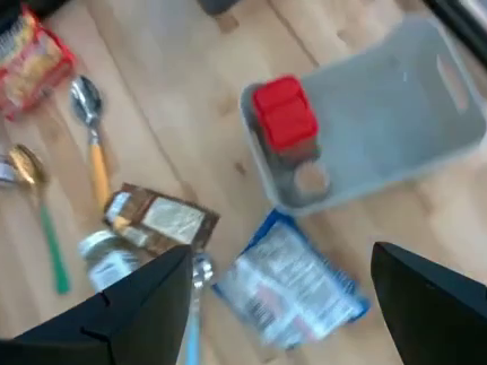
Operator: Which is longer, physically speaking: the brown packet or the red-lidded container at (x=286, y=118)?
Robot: the brown packet
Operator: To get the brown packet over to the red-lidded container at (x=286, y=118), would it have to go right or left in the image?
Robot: right
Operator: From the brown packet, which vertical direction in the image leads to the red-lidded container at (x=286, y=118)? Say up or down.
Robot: up
